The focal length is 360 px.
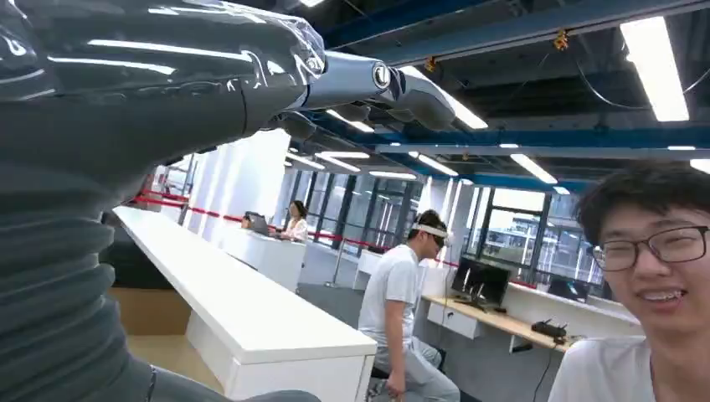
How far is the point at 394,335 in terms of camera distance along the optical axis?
178.2 cm

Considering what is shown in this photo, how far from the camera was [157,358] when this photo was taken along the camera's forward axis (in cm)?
80.4
